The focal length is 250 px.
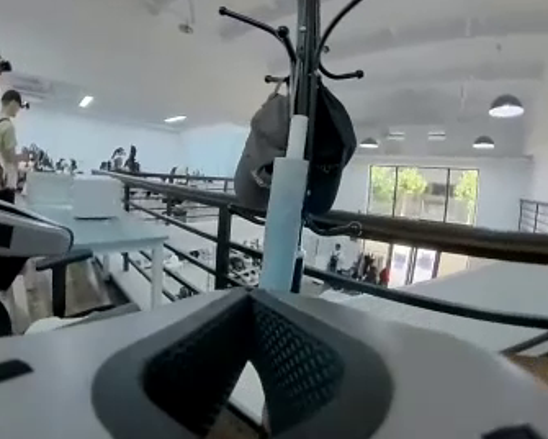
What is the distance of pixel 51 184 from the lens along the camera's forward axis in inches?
58.62

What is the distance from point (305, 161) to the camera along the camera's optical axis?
433 mm

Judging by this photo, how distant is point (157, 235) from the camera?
136.6 cm

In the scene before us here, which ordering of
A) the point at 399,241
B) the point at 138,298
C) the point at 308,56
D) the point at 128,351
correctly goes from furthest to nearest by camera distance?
the point at 138,298 → the point at 399,241 → the point at 308,56 → the point at 128,351

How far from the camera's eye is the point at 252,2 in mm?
2866

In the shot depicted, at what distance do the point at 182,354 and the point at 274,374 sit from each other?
0.043m

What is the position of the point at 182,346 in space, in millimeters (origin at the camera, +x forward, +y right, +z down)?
(73, -28, 41)

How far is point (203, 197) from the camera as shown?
126.0cm

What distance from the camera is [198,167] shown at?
588.1 cm

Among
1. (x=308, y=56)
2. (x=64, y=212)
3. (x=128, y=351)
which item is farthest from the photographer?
(x=64, y=212)

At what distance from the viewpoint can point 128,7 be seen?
2.594m

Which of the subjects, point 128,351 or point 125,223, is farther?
point 125,223

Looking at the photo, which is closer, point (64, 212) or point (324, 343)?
point (324, 343)

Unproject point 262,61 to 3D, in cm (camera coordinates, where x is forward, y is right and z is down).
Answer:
(474.5, -19.7, -346.3)

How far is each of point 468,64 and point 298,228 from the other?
537.1cm

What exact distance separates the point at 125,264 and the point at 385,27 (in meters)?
5.092

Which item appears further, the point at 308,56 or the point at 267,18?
the point at 267,18

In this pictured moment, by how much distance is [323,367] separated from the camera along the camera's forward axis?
76mm

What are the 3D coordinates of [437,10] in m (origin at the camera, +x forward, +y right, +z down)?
(2.549, 2.567, -2.934)

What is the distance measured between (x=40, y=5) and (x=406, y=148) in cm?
839.5

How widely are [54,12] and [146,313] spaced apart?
5.168 meters

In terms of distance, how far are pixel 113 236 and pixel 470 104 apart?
668.3 cm

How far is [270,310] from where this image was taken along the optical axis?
0.336 ft
